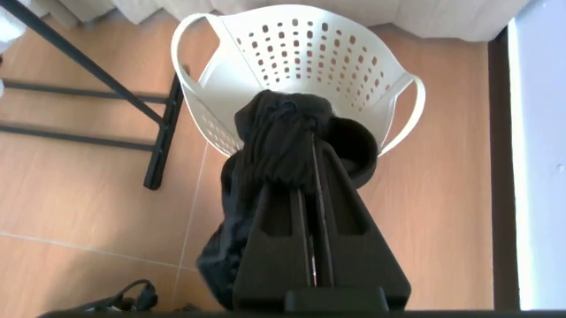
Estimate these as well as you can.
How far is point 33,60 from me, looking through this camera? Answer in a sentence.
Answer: The camera is 1.052 m from point 33,60.
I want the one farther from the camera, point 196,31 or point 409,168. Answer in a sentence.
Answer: Point 196,31 sits farther back.
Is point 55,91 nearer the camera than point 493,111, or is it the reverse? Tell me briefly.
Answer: Should be point 493,111.
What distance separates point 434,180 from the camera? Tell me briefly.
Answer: Roughly 0.813 m from the viewpoint.
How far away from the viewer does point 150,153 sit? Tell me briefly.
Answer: Somewhere near 0.908 m.
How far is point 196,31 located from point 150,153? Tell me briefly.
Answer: Just about 0.464 m.
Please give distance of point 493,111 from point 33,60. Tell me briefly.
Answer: About 1.556 m, straight-line.
